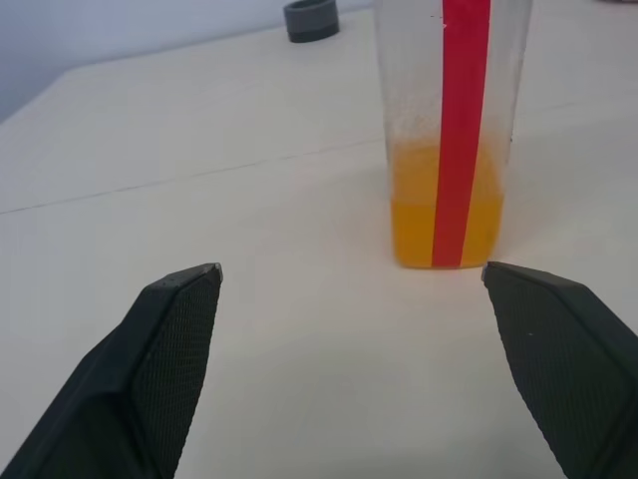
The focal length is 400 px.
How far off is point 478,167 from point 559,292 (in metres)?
0.077

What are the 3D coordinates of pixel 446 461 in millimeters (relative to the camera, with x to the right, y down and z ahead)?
(31, 53, 96)

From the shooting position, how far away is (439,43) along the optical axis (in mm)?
118

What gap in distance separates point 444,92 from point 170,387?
11.5 cm

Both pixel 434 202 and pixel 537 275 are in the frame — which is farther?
pixel 434 202

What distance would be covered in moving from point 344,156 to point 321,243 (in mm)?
79

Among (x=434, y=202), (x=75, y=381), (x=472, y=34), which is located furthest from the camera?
(x=434, y=202)

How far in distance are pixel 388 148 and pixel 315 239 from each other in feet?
0.201

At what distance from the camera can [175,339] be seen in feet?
0.233

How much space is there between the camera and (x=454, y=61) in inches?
4.75

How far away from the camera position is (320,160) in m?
0.246

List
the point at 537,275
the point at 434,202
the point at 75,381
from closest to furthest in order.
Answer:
1. the point at 75,381
2. the point at 537,275
3. the point at 434,202

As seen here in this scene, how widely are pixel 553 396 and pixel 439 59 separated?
0.098 m

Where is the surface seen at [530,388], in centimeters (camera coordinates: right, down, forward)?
(4.3, 3.0, 8.0)

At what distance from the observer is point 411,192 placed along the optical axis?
0.152 metres

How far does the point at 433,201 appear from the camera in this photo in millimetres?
150

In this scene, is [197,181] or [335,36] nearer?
[197,181]

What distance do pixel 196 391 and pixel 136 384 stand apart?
24 millimetres

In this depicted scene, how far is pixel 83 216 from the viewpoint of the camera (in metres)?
0.252

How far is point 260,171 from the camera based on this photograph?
0.825 feet

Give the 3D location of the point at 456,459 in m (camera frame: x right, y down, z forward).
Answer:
(0.033, 0.052, 0.094)

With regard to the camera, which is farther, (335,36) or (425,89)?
(335,36)

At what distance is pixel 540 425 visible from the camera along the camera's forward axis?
0.253ft
